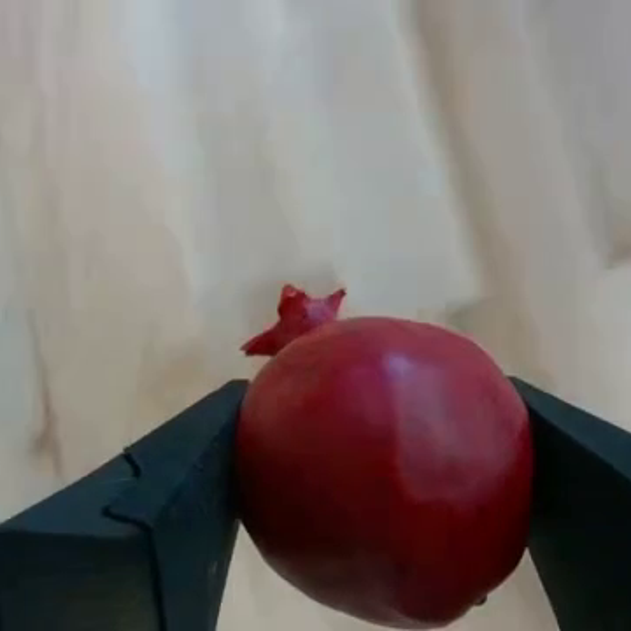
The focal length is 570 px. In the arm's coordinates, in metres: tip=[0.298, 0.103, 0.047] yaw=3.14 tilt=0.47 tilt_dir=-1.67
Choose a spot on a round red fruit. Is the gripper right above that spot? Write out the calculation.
Round red fruit: pixel (386, 465)
Going straight down, the gripper lands at: (382, 409)
Gap right in the image ≈ -0.004 m
Gap up in the image ≈ -0.006 m
Image right, in the arm's axes = (cos(yaw), sin(yaw)) = (cos(3.14), sin(3.14)) = (-1.000, 0.002)
Image up, in the arm's axes = (-sin(yaw), cos(yaw)) = (-0.002, -1.000)
Move = gap right × image right + gap up × image up = -0.004 × (-1.000, 0.002) + (-0.006) × (-0.002, -1.000) = (0.004, 0.006) m
New position = tip + move = (0.298, 0.103) + (0.004, 0.006) = (0.302, 0.109) m
Length of the move = √(0.004² + 0.006²) = 0.007 m
Lined up (within 0.02 m)? 0.007 < 0.02, so yes
